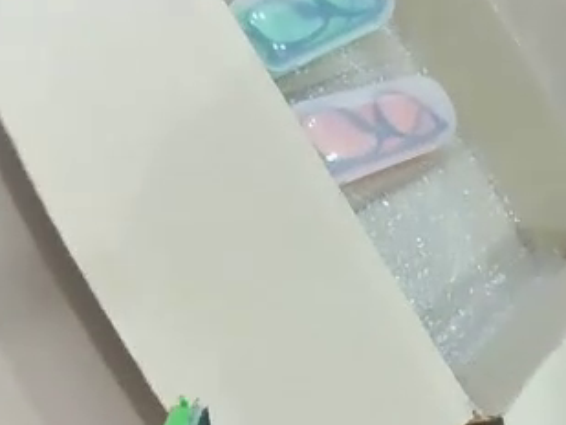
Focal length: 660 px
Need depth of the point at [478, 279] from the camera.
a: 0.232 meters
b: 0.492 meters
Answer: b: 0.492 meters
Determine whether the point at [101, 242] or the point at [332, 87] is closer to the camera.
a: the point at [101, 242]
b: the point at [332, 87]
Answer: a: the point at [101, 242]
What depth does the camera see the point at [444, 30] at?
a: 1.050 meters
b: 0.266 meters
c: 0.529 meters
Answer: c: 0.529 meters
How far off is the point at [429, 43] from the point at [478, 279]?
a: 0.029 meters
b: 0.205 meters
c: 0.107 meters
d: 0.056 meters
Answer: b: 0.205 meters
how about the point at [363, 17], is it farther than 0.37 meters from the camera
a: Yes
b: No
Answer: a: Yes
